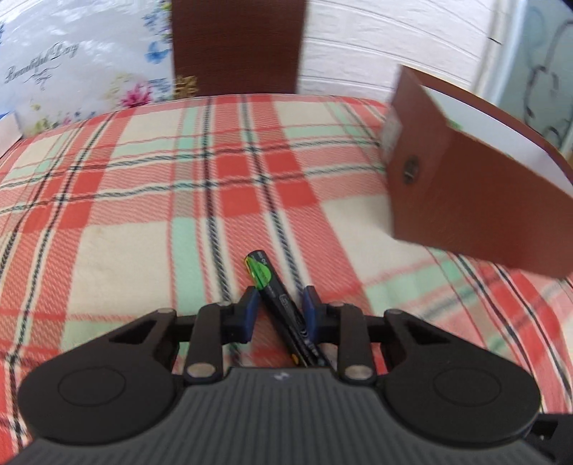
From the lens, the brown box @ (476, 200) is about 15.6 centimetres away.
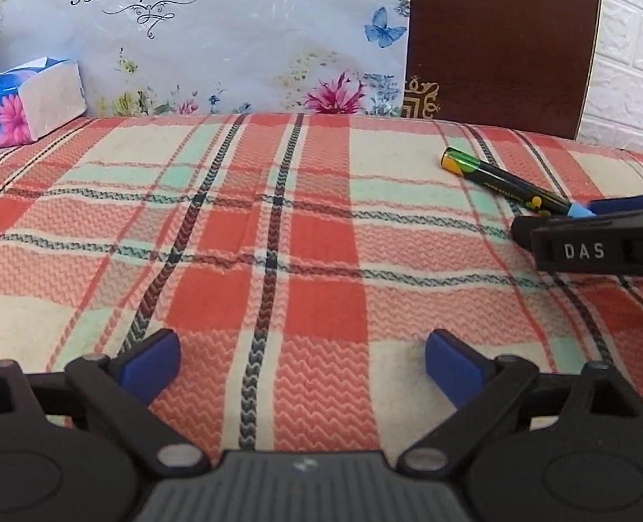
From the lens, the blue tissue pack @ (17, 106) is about 26.9 centimetres away.
